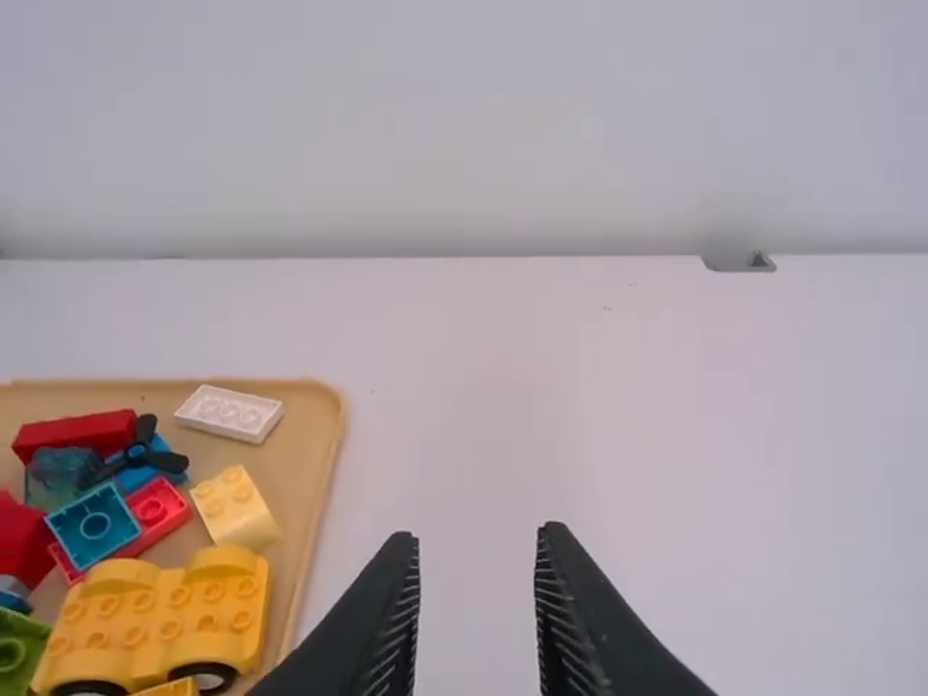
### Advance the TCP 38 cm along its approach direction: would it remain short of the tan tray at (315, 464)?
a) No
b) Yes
a)

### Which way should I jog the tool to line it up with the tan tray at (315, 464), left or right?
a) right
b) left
b)

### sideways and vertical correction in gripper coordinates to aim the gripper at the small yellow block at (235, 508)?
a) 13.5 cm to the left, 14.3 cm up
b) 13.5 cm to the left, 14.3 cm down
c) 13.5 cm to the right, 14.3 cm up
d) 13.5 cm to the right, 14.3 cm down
b)

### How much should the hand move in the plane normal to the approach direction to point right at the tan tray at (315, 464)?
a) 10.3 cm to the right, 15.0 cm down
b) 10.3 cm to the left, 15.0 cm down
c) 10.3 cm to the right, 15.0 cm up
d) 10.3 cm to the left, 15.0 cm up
b)

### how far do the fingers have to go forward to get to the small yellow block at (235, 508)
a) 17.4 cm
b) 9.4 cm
a)

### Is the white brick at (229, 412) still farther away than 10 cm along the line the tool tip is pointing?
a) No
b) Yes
b)

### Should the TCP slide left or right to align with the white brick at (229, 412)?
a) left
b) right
a)

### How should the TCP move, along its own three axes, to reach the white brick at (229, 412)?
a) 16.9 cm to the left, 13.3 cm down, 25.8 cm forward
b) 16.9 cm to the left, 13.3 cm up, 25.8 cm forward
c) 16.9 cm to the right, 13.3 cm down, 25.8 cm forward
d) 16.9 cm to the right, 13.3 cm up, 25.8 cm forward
a)

